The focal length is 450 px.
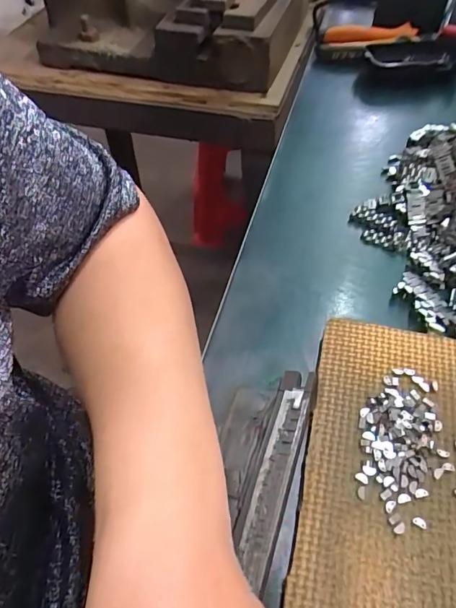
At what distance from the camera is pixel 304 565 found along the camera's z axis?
21.1 cm

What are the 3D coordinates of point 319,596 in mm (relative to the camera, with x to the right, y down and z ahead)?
(42, 133, 203)

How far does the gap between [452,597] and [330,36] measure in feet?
1.827

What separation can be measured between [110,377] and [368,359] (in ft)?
0.518

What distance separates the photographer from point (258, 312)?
1.040 ft

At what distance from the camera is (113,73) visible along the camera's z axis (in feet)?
1.750

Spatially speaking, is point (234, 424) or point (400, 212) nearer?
point (234, 424)

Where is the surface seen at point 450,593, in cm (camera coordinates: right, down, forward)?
(10.2, 13.2, 20.4)

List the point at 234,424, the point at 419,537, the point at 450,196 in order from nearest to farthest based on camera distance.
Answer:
the point at 419,537
the point at 234,424
the point at 450,196

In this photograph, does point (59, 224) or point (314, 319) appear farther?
point (314, 319)

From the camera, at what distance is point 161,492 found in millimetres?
166

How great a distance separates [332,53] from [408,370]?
1.312ft

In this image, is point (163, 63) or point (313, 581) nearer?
point (313, 581)

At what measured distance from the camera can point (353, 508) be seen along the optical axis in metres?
0.226

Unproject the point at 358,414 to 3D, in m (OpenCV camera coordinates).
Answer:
(0.074, 0.062, 0.253)

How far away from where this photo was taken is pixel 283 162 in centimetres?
42.1

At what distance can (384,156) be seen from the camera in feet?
1.352

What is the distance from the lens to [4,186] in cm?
18.6

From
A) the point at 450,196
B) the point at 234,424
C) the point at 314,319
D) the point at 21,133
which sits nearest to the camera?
the point at 21,133

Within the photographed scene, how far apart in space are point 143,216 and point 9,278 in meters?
0.084

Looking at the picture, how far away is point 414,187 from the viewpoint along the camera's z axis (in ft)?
1.204

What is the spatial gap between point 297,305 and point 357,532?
5.90 inches

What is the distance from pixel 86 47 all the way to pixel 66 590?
1.798ft
